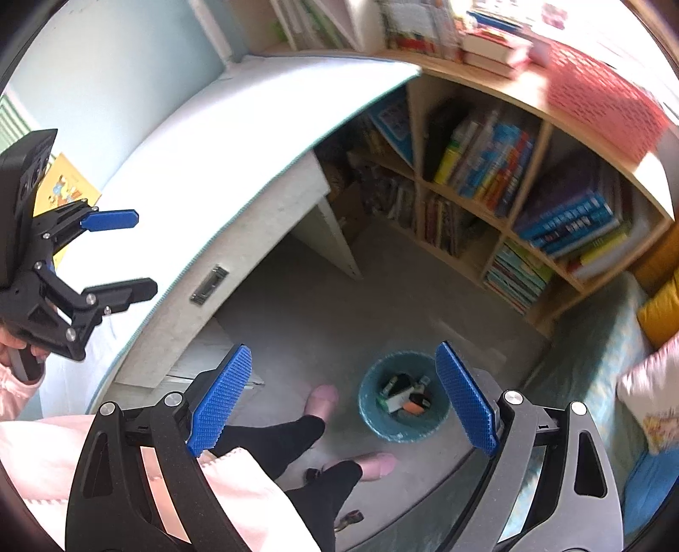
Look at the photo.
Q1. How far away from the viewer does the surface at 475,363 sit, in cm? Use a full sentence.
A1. Seen from the camera, the surface at 475,363 lies at a depth of 79.3 centimetres.

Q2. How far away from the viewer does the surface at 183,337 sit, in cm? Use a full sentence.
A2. Seen from the camera, the surface at 183,337 lies at a depth of 41.5 centimetres.

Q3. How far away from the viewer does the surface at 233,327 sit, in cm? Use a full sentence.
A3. Seen from the camera, the surface at 233,327 lies at a depth of 106.2 centimetres.

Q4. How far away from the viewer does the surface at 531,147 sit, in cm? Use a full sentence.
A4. Seen from the camera, the surface at 531,147 lies at a depth of 35.2 centimetres.

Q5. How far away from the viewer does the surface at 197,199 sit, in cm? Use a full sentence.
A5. Seen from the camera, the surface at 197,199 lies at a depth of 30.9 centimetres.

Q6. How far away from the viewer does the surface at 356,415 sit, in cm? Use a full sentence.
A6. Seen from the camera, the surface at 356,415 lies at a depth of 82.4 centimetres.

